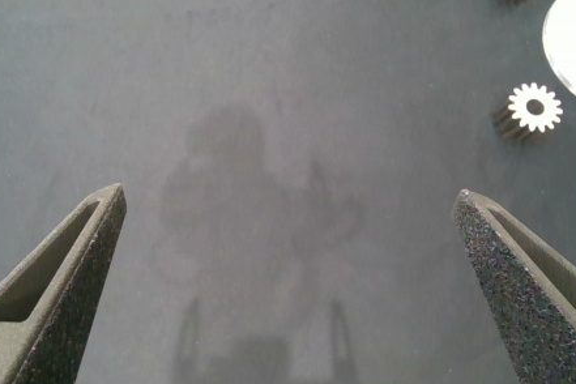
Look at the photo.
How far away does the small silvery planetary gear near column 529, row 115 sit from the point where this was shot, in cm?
33.2 centimetres.
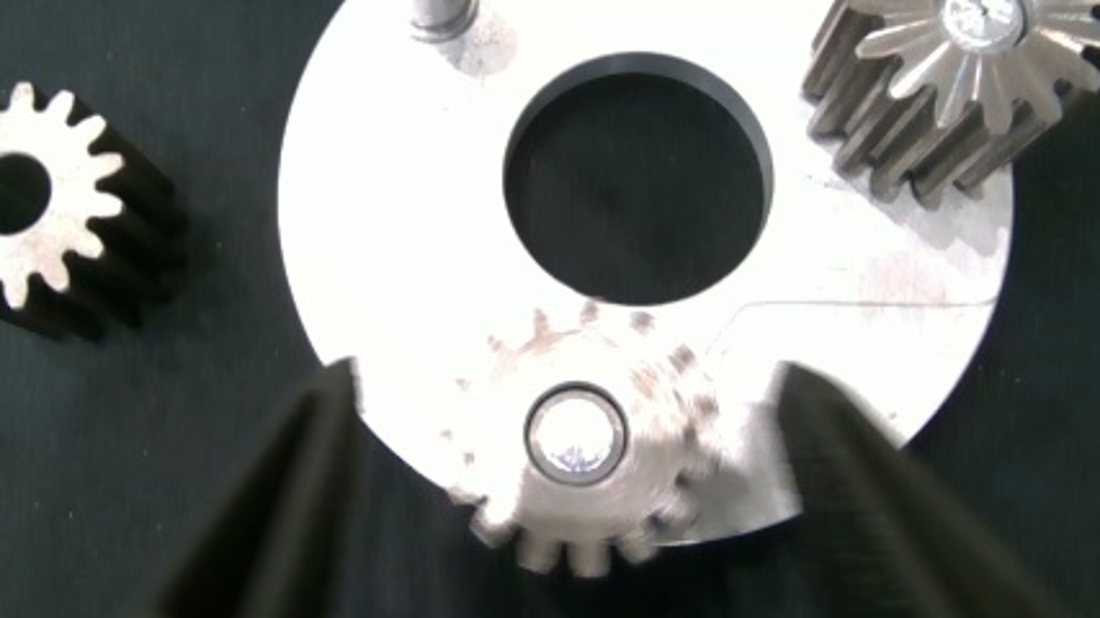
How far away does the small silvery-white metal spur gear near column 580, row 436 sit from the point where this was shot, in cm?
12.0 centimetres.
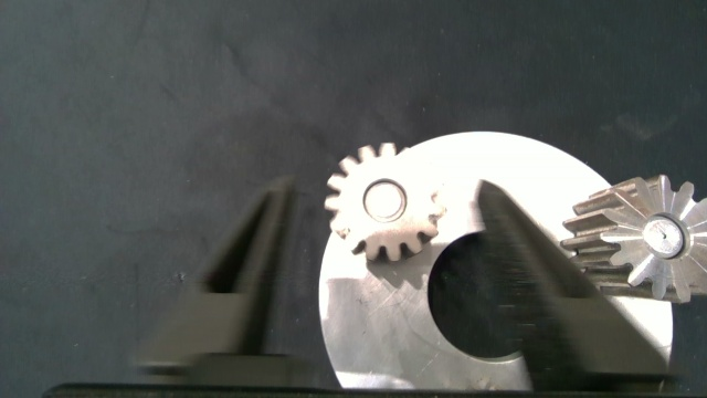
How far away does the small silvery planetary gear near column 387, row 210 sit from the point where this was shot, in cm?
11.5 centimetres.
